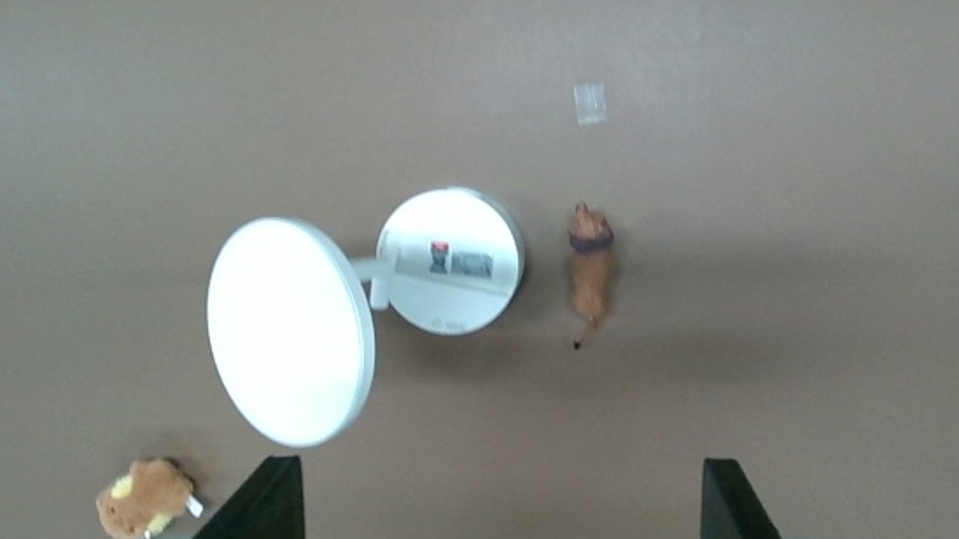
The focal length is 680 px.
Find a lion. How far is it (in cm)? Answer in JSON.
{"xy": [588, 266], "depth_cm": 50.9}
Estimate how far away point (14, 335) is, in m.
0.629
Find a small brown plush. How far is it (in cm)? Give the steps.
Location: (144, 497)
Edge pixels: (126, 474), (164, 527)
Span in pixels = √((164 − 126)² + (527 − 474)²) = 65 px
Real span ≈ 5.8 cm
Depth = focal length × real span / span in pixels = 680 × 5.8 / 65 = 60.7 cm
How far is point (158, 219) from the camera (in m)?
0.601
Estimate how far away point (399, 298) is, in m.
0.551
